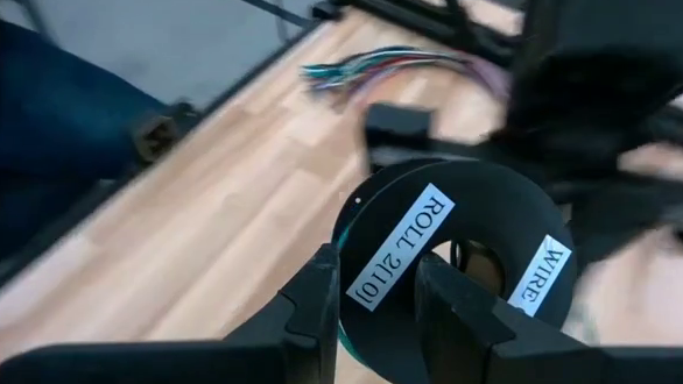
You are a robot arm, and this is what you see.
What's the z-distance of pixel (173, 119) from the camera? Roughly is fine. Answer: 44 centimeters.
How far would I have to move to get from pixel (421, 179) to pixel (599, 294) in a straight line? Roughly is fine. Answer: 41 centimeters.
Pixel (154, 29) — depth? Roughly is fine. Answer: 176 centimeters.
Can you estimate how far pixel (173, 119) is from pixel (154, 29)? Roughly is fine. Answer: 163 centimeters.
Say whether pixel (106, 186) sits closer to the lens than pixel (421, 179) does. True or false? Answer: False.
Please tell me the depth of pixel (494, 187) as seen from the camera. Roughly is fine. Answer: 11 centimeters.
Tell me how far into the scene pixel (100, 71) sits, measured from the camera. Roughly is fine. Answer: 74 centimeters.
If you stretched a string from pixel (100, 71) straight to pixel (494, 187), how long would it be? Roughly is fine. Answer: 85 centimeters.
